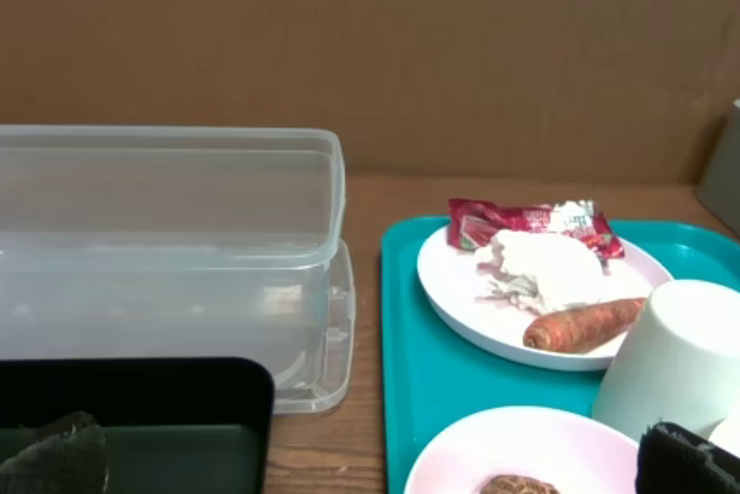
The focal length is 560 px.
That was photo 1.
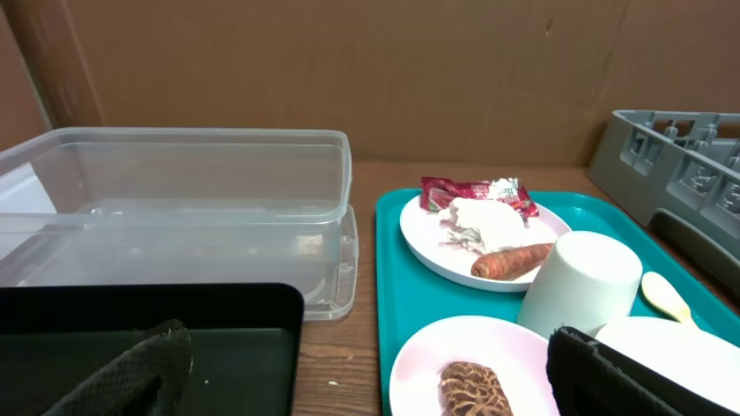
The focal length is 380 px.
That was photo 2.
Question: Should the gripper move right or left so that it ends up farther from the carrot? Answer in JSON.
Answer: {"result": "left"}

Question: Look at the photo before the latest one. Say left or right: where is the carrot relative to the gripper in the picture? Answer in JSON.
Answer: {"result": "right"}

